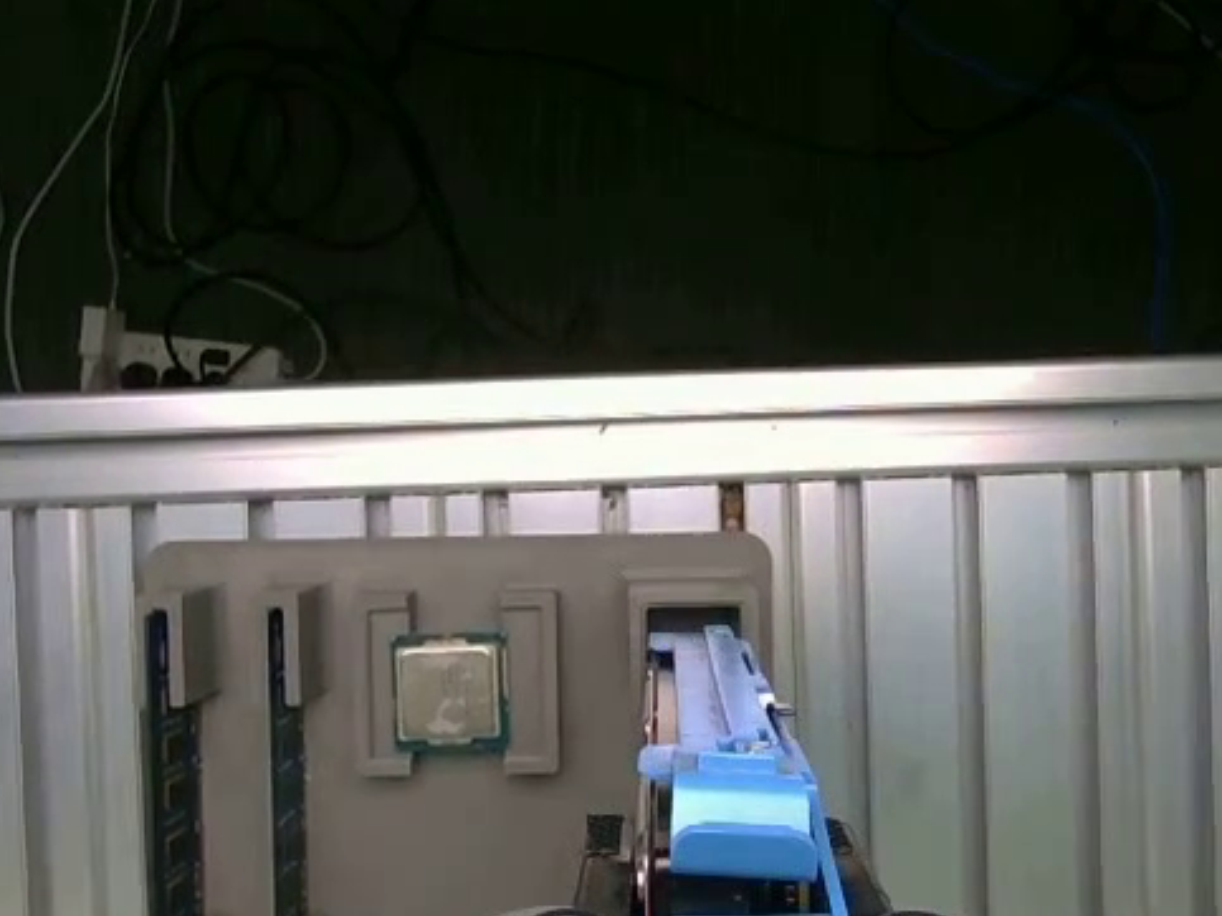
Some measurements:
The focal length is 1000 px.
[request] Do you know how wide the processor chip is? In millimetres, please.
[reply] 35 millimeters
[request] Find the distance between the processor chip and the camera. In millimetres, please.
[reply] 319 millimeters
